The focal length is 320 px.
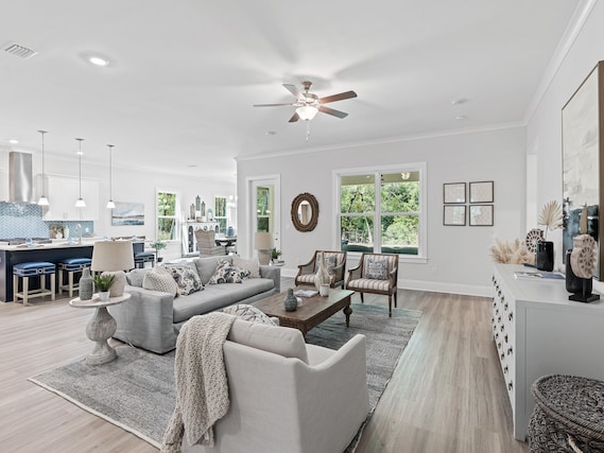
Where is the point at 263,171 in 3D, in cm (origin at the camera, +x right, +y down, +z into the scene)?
(-92, -133, 771)

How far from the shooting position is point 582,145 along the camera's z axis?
7.65 feet

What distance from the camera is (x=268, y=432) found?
1.53 metres

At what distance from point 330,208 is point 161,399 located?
16.4 ft

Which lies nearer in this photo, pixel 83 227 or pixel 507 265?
pixel 507 265

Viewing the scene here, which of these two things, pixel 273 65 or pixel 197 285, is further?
pixel 197 285

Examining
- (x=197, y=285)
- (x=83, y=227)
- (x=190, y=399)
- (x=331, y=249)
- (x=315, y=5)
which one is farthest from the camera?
(x=83, y=227)

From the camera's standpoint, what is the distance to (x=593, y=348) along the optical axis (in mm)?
1734

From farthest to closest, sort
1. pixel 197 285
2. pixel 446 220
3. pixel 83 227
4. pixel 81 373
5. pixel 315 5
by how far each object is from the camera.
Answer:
pixel 83 227
pixel 446 220
pixel 197 285
pixel 81 373
pixel 315 5

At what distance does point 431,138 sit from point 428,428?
16.3ft

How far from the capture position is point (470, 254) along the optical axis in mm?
5514

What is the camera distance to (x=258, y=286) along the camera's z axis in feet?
15.0

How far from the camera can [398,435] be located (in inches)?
80.0

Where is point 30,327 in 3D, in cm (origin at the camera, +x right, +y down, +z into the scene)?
(-344, 128, 410)

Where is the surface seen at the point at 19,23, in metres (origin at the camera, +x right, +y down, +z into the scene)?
(-2.25, -1.62, 2.58)

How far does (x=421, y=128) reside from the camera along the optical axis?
5535mm

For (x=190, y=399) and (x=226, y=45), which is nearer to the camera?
(x=190, y=399)

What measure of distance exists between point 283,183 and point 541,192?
4926mm

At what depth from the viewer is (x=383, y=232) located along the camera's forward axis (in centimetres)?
643

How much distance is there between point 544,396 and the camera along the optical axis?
1.44 meters

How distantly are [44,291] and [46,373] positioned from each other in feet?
11.5

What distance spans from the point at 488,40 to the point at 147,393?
412cm

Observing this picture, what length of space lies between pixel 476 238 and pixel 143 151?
711 cm
